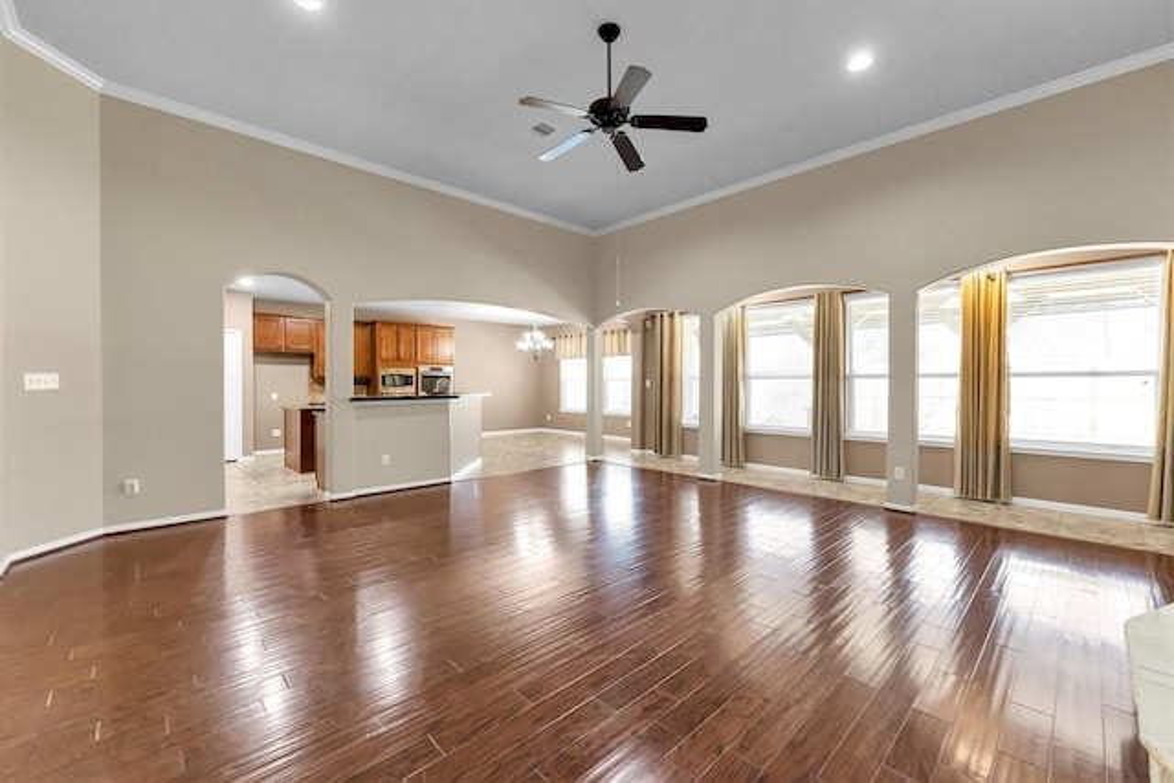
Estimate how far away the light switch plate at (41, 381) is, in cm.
352.1
